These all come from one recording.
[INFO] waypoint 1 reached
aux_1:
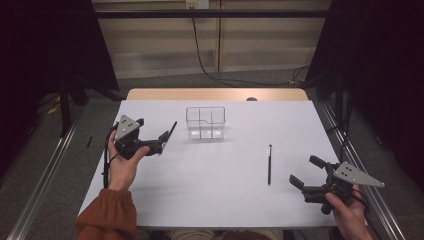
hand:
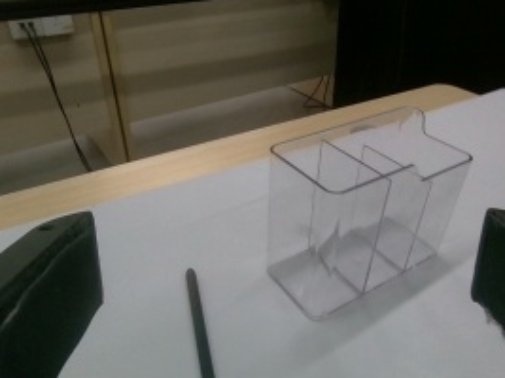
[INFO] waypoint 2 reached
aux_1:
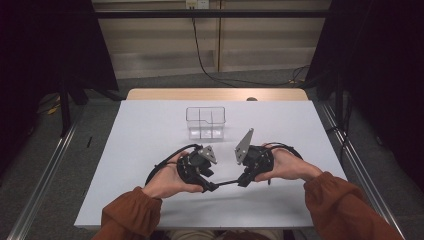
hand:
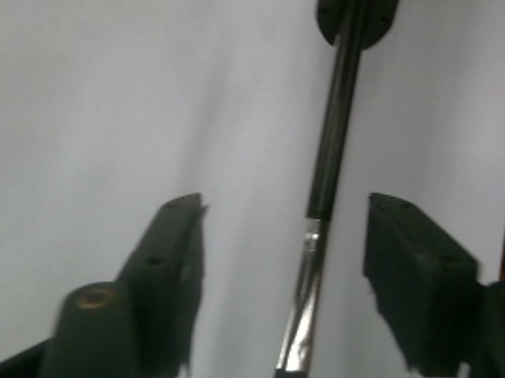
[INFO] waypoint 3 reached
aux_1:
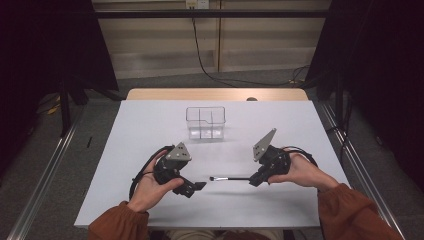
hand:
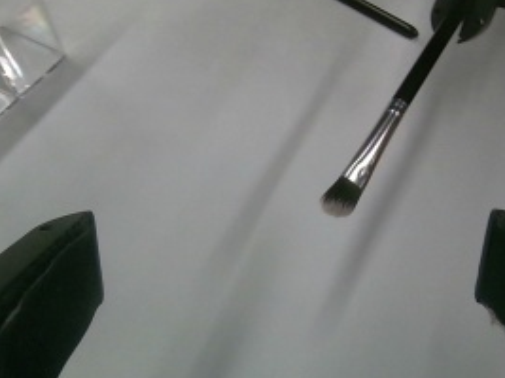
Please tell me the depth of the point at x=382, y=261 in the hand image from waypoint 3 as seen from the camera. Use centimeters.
19.5

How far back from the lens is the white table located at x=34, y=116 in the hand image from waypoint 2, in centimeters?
17.6

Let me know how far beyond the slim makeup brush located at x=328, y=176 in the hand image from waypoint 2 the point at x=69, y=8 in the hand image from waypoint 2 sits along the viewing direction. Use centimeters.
8.0

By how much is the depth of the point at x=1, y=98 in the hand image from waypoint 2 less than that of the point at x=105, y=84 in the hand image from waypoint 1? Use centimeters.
120.9

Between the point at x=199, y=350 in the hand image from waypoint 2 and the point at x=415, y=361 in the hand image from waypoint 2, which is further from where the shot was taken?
point at x=199, y=350 in the hand image from waypoint 2

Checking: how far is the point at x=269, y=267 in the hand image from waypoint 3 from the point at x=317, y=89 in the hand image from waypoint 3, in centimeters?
11.7

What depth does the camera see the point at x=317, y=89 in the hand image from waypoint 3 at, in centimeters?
24.9

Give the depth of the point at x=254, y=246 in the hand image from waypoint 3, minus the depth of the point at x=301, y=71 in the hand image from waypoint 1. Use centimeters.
-166.5

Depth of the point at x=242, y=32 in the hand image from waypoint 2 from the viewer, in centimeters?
20.1

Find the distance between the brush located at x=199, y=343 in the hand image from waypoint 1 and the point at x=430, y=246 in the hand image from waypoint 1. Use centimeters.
18.1

